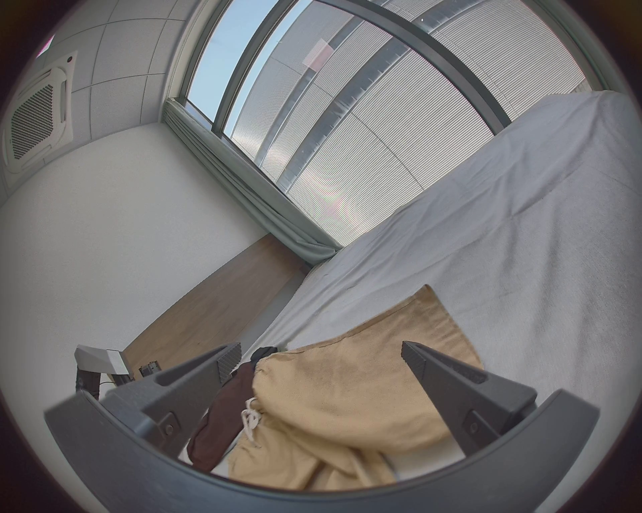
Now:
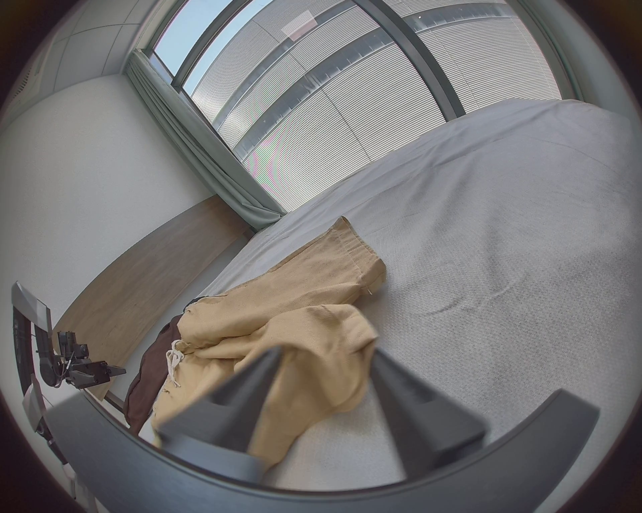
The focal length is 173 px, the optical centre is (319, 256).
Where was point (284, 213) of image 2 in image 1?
[339, 248]
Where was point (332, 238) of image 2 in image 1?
[418, 312]
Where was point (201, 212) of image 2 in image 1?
[257, 251]
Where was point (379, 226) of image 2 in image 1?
[471, 304]
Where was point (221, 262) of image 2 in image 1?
[280, 299]
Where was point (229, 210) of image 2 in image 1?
[284, 247]
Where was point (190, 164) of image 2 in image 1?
[241, 206]
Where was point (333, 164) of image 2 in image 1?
[384, 193]
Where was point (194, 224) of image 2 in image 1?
[251, 264]
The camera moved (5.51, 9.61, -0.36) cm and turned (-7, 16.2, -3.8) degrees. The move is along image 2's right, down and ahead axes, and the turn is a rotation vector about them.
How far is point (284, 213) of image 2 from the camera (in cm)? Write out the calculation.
Same point in image 1: (339, 248)
Lens distortion: small
With the camera's turn undone = (339, 248) rotated by (7, -16.2, 3.8) degrees = (291, 226)
Disparity in y = 226 - 213 = 13 px
Pixels from centre = 226 - 256 = -30 px
Depth = (focal length * move down - pixels from centre * move ahead) / disparity = (173 * 9.61 - (-30) * (-0.36)) / 13 = (1662.53 - 10.8) / 13 = 1651.73 / 13 = 127.1 cm
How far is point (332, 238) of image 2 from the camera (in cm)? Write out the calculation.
Same point in image 1: (418, 312)
Lens distortion: too large to triangulate
Depth: about 29.6 cm
